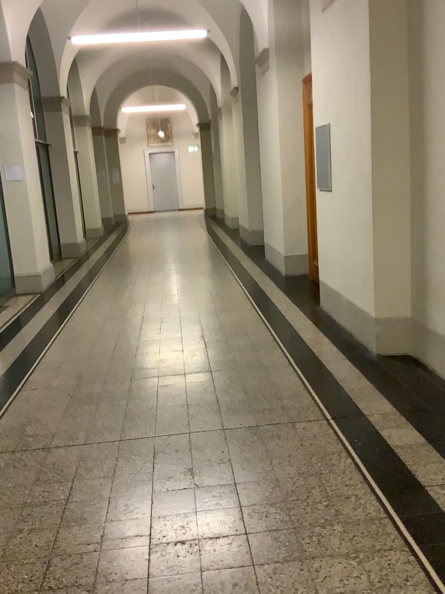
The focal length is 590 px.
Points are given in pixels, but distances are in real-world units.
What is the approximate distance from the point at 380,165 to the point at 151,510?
2.86 metres

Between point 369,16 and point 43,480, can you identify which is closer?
point 43,480

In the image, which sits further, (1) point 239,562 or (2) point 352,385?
(2) point 352,385

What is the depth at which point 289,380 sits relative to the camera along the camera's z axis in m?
4.13

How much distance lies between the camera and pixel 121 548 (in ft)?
7.93

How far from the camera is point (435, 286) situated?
3.99 metres

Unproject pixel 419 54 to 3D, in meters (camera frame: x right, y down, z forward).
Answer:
(1.32, -1.62, 3.88)

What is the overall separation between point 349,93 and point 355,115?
0.63ft

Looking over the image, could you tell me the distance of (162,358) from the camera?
4.77 m

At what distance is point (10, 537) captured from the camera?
8.26ft

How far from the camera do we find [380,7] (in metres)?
4.00

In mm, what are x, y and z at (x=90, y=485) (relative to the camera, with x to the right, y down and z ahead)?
(-644, 918, 2905)

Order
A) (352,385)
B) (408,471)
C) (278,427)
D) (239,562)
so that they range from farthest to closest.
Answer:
(352,385) → (278,427) → (408,471) → (239,562)

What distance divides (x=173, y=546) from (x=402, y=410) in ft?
5.56

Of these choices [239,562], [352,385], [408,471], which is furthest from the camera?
[352,385]

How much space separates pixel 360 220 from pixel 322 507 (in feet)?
8.69

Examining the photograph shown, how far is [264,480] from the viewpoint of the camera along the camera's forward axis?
2.86m

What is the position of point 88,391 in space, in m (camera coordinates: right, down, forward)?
(-0.95, 0.66, 4.15)

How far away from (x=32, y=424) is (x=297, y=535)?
1920 millimetres

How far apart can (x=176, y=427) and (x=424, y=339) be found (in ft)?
6.25

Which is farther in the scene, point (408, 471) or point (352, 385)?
point (352, 385)

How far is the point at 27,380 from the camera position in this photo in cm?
444

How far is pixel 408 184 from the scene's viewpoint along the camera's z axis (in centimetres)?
424
